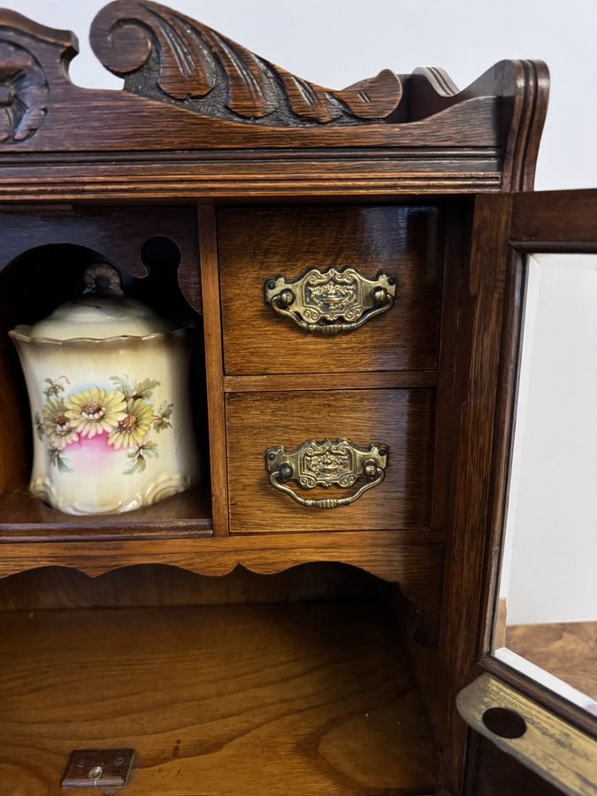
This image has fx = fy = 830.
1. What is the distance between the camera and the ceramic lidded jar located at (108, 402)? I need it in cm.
Roughly 47.6 centimeters.
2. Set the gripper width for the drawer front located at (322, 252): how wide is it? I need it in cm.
Roughly 11.8 centimeters.
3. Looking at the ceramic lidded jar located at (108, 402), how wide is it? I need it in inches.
Roughly 3.6 inches.
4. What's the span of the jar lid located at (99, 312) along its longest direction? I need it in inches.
Roughly 3.7 inches.
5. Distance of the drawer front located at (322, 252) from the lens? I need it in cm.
Roughly 44.4 centimeters.
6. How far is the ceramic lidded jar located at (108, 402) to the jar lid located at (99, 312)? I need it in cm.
Roughly 5.4 centimeters.
